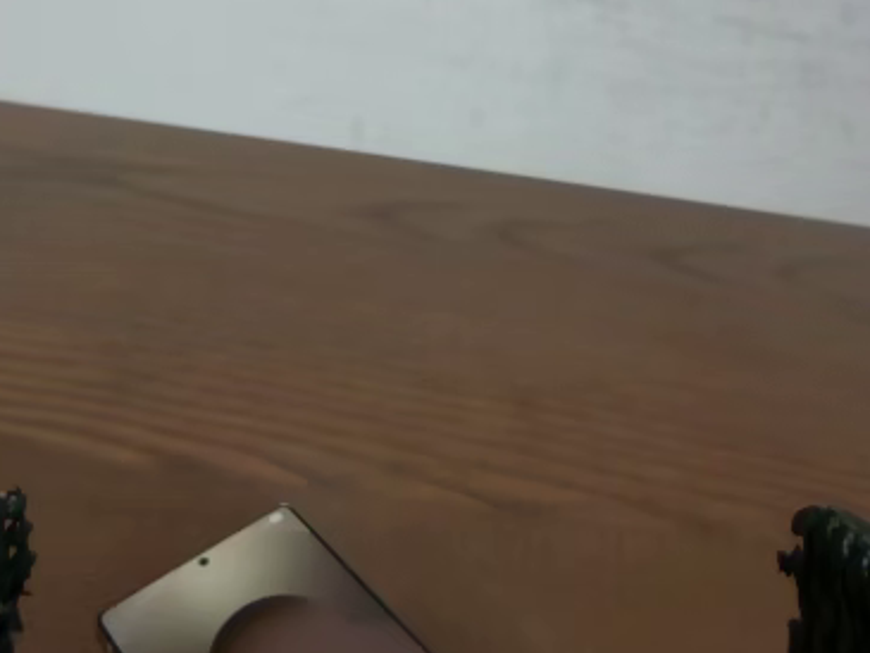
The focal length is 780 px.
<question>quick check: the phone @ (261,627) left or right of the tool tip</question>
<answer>left</answer>
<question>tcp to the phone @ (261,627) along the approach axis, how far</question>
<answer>105 millimeters</answer>
